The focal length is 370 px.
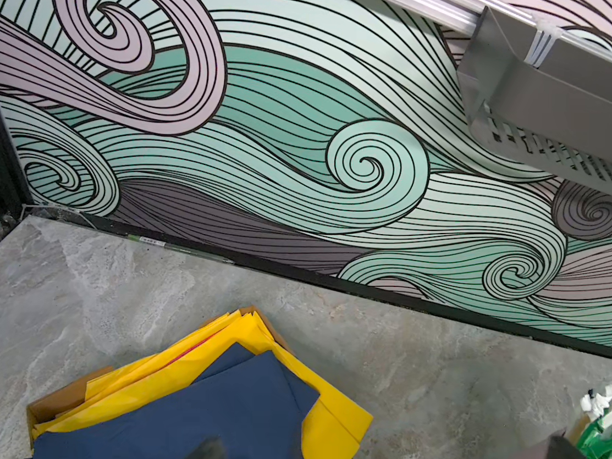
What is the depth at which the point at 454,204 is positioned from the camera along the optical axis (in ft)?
1.599

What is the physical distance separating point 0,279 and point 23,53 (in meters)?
0.235

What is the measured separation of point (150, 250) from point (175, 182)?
9.4cm

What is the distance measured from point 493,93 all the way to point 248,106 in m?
0.294

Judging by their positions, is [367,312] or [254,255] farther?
[254,255]

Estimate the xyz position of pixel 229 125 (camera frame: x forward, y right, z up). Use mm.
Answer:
(481, -86, 116)

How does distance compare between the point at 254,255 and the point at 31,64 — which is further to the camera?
the point at 254,255

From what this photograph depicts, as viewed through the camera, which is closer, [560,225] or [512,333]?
[560,225]

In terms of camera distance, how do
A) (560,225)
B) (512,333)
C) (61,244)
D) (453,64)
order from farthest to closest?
1. (512,333)
2. (61,244)
3. (560,225)
4. (453,64)

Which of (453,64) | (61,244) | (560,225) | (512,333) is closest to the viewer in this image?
(453,64)

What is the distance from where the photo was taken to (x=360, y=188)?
500 mm

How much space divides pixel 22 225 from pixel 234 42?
0.359 m

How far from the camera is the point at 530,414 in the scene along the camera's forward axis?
1.549 ft

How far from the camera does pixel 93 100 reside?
49.5 cm

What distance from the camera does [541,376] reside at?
1.696 ft

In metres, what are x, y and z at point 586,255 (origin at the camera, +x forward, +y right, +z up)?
(0.495, 0.433, -0.037)

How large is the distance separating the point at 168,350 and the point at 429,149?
36.6cm

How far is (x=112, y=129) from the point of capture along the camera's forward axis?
51.5 cm

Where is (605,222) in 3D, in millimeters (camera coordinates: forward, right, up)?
(453, 427, 10)

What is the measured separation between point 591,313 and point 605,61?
45.6 centimetres

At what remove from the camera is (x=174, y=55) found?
0.439m

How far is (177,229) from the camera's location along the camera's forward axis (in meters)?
0.602

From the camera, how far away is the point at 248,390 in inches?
15.55
